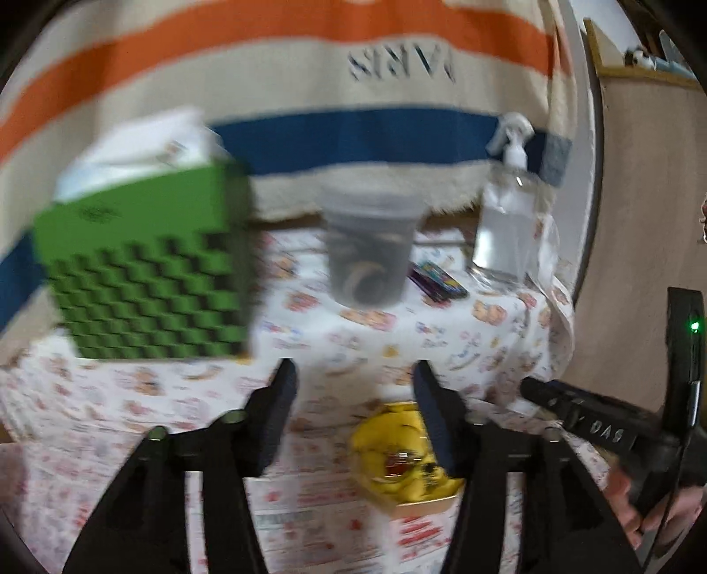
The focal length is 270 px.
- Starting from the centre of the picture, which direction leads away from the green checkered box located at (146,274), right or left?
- right
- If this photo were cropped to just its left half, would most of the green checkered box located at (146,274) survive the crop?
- yes
